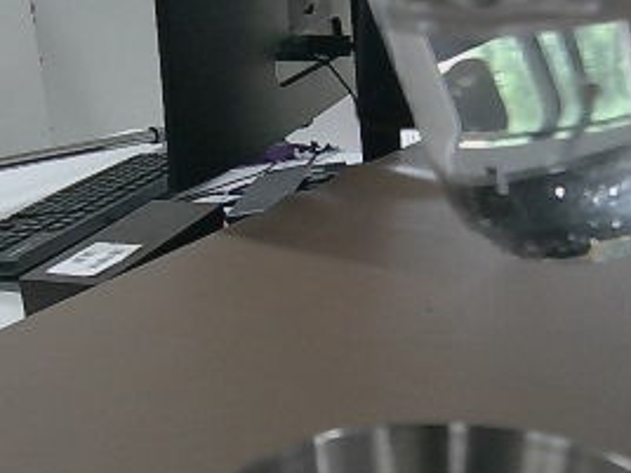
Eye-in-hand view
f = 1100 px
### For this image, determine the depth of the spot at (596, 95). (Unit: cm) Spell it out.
thirteen centimetres

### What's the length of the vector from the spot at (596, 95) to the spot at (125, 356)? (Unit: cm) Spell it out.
fifty-seven centimetres

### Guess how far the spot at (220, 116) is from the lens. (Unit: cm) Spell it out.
ninety-five centimetres

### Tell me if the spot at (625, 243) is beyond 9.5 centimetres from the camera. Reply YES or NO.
YES

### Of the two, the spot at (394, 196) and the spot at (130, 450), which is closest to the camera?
the spot at (130, 450)

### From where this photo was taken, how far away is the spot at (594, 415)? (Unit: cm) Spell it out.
fifty-six centimetres

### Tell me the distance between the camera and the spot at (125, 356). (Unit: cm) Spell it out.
sixty-seven centimetres

